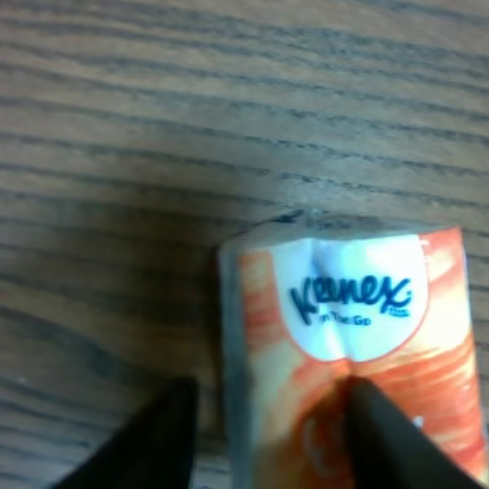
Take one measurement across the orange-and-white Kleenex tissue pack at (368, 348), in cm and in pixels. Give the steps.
Actual size ≈ 5.0 cm
Edge pixels: (224, 354), (473, 345)
Size in pixels = √((473 - 224)² + (354 - 345)²) = 249 px
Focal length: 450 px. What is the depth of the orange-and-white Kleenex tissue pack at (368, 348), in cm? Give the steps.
Distance from the camera = focal length · actual size / size in pixels = 450 · 5.0 / 249 = 9.0 cm
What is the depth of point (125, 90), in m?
0.11
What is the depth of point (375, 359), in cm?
8.4
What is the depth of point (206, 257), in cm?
10.8
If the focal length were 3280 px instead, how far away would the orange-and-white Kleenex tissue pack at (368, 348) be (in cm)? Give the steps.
Distance from the camera = focal length · actual size / size in pixels = 3280 · 5.0 / 249 = 65.9 cm
